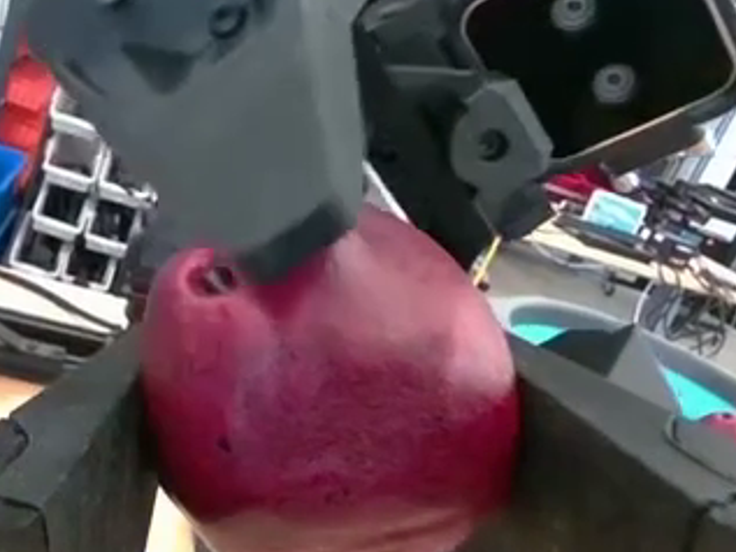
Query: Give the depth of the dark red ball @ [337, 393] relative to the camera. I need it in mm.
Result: 81mm
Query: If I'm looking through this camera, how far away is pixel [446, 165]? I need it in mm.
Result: 164mm
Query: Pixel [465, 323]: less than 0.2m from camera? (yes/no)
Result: Yes
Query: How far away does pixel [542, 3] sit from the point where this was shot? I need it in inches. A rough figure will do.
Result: 6in
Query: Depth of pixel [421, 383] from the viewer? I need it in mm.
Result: 82mm
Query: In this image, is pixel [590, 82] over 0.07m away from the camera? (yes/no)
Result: Yes
